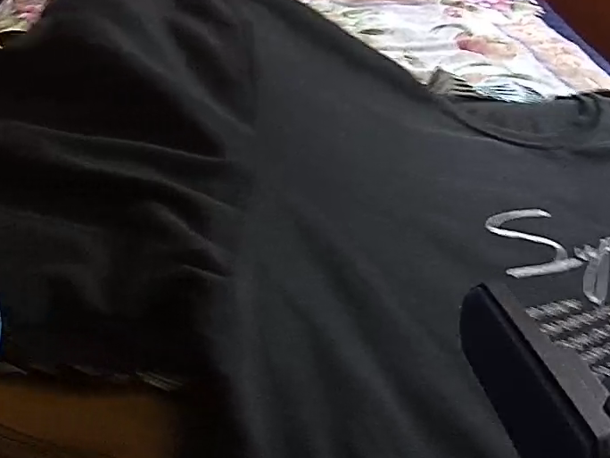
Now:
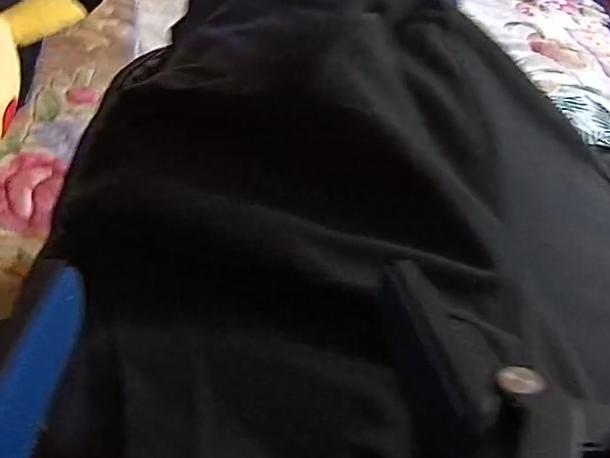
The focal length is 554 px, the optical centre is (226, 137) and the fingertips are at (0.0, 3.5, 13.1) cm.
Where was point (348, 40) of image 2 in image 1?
out of view
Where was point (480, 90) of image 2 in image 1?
[257, 35]
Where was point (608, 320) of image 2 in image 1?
[426, 232]
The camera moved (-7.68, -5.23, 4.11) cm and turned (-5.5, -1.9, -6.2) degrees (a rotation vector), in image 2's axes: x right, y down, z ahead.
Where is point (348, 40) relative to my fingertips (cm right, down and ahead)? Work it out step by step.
In image 1: out of view, so can't triangulate
Depth: about 18.4 cm
Right of the camera: about 4.2 cm
Down from the camera: about -3.3 cm
From the fingertips = (right, down, depth) - fingertips = (4.2, -3.3, 18.4) - (0.0, 3.5, 13.1) = (4.2, -6.8, 5.3) cm
If I closed now, would that point be between the fingertips? no
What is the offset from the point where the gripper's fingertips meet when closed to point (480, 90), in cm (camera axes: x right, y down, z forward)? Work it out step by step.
In image 1: (257, 35)
Lens distortion: too large to triangulate
Depth: about 20.1 cm
Right of the camera: about 10.0 cm
Down from the camera: about -1.8 cm
From the fingertips = (right, down, depth) - fingertips = (10.0, -1.8, 20.1) - (0.0, 3.5, 13.1) = (10.0, -5.3, 7.0) cm
If I closed now, would that point be between the fingertips? no
